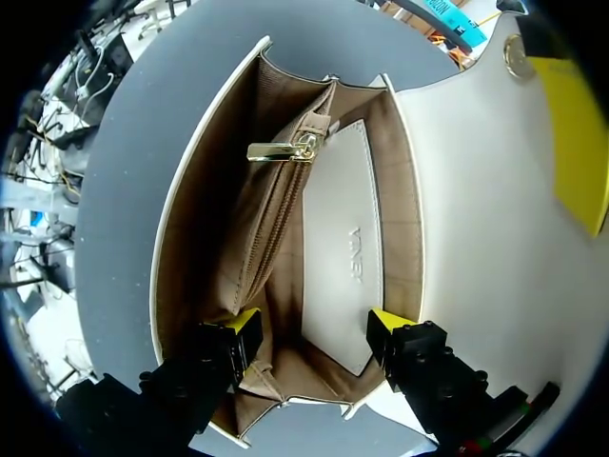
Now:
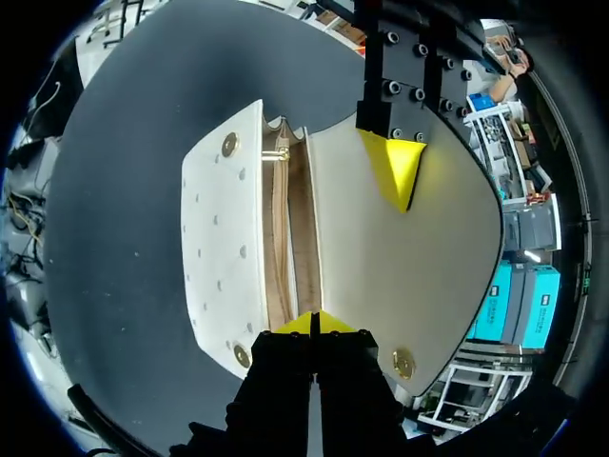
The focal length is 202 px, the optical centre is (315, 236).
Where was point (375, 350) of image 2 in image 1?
on the gripper
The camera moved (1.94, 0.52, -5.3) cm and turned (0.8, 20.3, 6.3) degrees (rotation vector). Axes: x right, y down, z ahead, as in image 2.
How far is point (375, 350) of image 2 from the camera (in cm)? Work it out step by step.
In image 1: it moves with the camera, so can't triangulate
Depth ≈ 7.1 cm
